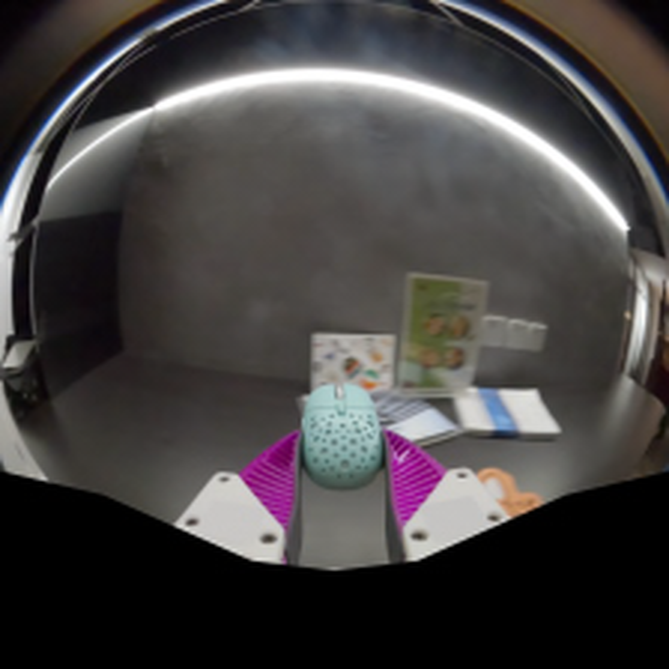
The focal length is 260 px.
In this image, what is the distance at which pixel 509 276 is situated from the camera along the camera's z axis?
2.094 feet

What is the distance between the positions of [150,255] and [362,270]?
0.638 meters

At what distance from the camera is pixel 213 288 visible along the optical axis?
0.651 meters

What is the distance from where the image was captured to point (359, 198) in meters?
0.593

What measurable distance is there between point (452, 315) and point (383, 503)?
0.452 meters

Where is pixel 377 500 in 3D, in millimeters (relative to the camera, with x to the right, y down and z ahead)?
(64, 250, 330)

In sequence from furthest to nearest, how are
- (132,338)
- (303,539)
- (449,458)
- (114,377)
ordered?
(132,338)
(114,377)
(449,458)
(303,539)

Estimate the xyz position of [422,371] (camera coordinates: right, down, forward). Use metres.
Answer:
(0.221, 0.096, 0.631)

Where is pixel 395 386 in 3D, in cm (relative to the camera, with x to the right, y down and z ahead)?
(16.5, 14.4, 68.8)

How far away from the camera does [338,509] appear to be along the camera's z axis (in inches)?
12.24

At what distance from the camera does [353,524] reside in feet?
0.933

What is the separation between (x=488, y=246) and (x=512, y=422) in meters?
0.479

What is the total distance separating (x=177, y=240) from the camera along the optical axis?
24.19 inches

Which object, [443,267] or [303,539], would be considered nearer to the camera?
[303,539]

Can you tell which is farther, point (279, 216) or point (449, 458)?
point (279, 216)

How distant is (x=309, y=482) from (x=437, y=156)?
812 millimetres

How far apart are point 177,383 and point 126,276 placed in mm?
424

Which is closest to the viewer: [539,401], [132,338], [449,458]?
[449,458]

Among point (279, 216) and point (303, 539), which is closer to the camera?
point (303, 539)

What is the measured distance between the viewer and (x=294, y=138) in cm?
54.6

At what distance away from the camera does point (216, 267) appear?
63.7 cm

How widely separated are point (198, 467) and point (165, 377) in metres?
0.373

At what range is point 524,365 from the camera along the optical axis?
0.711 meters
